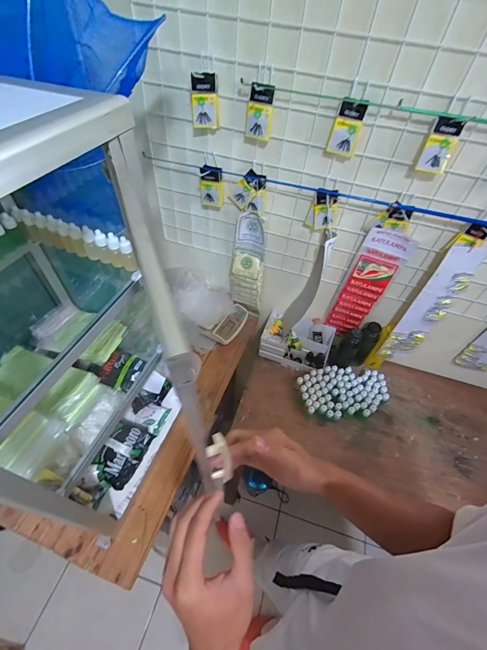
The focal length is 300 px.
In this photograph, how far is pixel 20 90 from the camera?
1.030 feet

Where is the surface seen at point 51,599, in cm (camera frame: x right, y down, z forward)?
(-70.4, 100.6, 110.4)

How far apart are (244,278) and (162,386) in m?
0.39

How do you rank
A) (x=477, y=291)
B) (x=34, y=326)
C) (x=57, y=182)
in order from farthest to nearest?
(x=477, y=291) → (x=34, y=326) → (x=57, y=182)

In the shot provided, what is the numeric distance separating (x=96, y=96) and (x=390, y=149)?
1.826 feet

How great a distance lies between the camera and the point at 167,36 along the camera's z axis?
0.58 m

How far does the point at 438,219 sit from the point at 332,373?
0.52 meters

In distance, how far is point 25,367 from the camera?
582 millimetres

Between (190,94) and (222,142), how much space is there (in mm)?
109

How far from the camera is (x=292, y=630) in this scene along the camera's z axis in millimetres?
492

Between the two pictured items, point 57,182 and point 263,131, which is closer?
point 57,182

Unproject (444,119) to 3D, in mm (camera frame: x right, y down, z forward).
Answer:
(353, -362, 529)

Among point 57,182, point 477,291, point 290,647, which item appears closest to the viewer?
point 290,647

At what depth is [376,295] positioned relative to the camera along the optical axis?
83.6 centimetres

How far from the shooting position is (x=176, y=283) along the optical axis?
0.99 m

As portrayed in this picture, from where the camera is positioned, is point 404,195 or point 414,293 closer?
point 404,195

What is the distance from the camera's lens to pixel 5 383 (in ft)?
1.86

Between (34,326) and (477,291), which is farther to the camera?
(477,291)

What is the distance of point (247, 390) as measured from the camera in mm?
947

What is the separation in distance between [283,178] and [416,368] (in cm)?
77.6

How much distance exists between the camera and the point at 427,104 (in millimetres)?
545

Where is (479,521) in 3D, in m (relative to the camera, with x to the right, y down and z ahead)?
(0.219, 0.181, 0.279)

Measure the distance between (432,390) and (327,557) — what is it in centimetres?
65.0
